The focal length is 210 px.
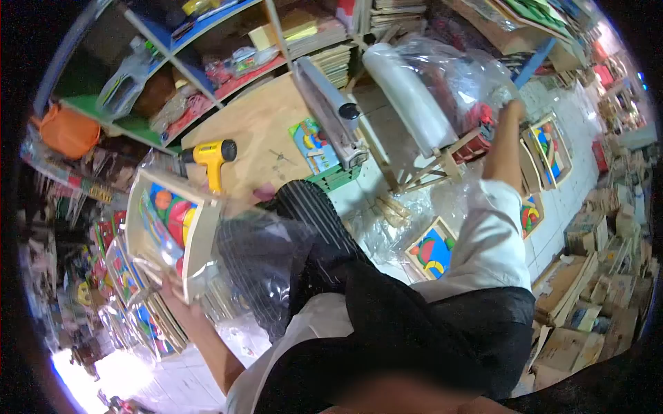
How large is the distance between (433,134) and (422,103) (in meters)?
0.119

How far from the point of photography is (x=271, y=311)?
465 mm

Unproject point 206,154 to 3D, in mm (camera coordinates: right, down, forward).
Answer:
(-427, -173, 557)

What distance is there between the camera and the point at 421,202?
89.8cm

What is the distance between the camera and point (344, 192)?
92.5cm

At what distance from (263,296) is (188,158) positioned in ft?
1.738

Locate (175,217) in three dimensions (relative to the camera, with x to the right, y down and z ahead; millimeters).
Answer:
(-308, 15, 304)

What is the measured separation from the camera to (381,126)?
39.15 inches

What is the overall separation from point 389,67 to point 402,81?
7.3 centimetres

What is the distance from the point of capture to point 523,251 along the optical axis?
7.96 inches

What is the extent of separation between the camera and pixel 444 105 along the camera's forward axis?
639 millimetres

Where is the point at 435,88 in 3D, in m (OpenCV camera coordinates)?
(0.339, -0.435, 0.621)

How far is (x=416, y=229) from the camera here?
0.843 meters

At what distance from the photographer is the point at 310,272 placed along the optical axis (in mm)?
512

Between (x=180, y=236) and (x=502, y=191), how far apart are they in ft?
1.888

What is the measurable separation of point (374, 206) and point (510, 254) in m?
0.726

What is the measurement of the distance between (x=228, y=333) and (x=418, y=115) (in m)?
1.296

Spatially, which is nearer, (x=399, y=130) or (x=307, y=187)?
(x=307, y=187)

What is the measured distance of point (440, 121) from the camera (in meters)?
0.603
